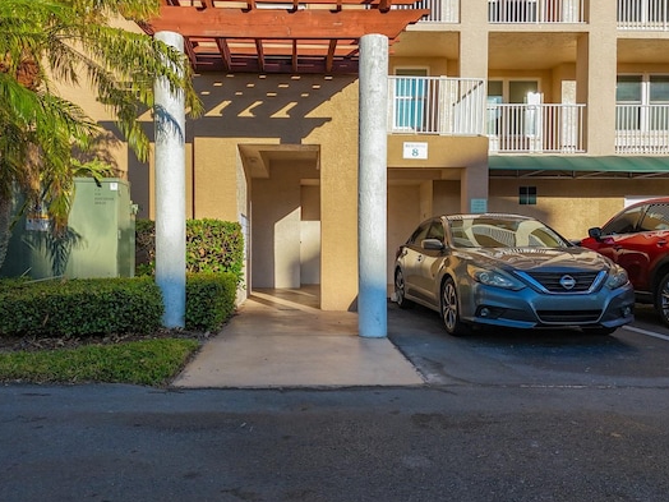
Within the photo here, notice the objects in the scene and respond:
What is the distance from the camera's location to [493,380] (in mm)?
5449

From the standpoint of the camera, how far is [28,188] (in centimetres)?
670

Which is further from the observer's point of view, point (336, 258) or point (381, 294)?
point (336, 258)

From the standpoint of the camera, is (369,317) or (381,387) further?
(369,317)

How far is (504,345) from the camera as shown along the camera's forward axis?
6941 millimetres

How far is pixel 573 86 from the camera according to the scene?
15.7 metres

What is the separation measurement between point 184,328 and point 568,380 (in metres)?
4.38

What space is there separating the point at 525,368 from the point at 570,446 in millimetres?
2123

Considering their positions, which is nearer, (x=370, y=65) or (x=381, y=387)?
(x=381, y=387)

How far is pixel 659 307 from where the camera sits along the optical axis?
8430mm

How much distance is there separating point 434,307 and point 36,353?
494cm

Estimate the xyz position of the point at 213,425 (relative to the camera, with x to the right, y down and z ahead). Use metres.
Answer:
(-0.84, 1.22, 4.10)

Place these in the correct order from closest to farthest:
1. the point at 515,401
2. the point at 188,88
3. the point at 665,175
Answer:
the point at 515,401, the point at 188,88, the point at 665,175

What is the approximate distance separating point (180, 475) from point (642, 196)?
13819 millimetres

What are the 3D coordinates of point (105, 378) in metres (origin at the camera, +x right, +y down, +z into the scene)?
(-2.01, 1.12, 5.12)

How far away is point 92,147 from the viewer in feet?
30.6

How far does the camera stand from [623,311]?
6.82m

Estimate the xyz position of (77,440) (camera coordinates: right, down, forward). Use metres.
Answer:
(-1.67, 1.22, 3.77)

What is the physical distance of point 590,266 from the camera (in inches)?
272

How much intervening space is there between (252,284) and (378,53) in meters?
7.06

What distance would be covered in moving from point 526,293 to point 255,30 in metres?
4.41

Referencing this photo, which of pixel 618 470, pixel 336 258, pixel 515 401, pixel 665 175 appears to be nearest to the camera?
pixel 618 470

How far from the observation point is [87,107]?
31.4 ft
